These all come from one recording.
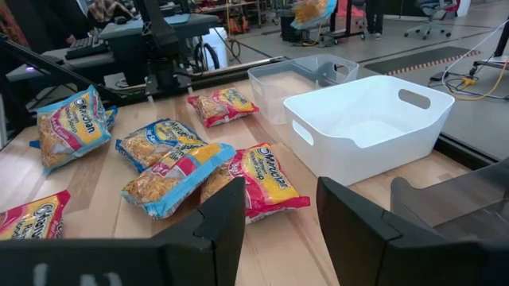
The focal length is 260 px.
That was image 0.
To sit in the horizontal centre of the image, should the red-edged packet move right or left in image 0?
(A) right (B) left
A

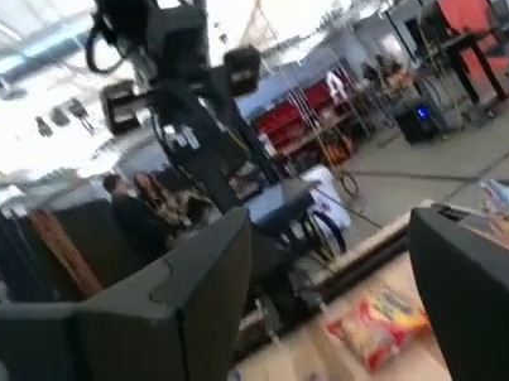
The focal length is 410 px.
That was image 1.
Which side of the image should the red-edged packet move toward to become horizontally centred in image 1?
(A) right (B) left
B

